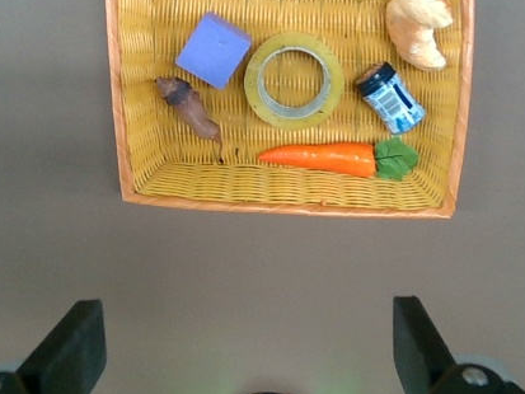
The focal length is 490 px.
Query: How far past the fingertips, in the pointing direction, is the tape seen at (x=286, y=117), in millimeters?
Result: Close to 439 mm.
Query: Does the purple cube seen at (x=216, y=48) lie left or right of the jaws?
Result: It's left for the purple cube seen at (x=216, y=48).
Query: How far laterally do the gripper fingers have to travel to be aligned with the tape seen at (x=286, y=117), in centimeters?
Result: 2.0 cm to the right, more or less.
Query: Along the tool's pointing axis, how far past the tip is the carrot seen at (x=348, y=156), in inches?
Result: The carrot seen at (x=348, y=156): 16.9 in.
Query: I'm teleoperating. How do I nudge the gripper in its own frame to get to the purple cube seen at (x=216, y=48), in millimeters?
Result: Move the gripper 57 mm to the left, 100 mm up and 386 mm forward.
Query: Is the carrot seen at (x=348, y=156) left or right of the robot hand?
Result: Right!
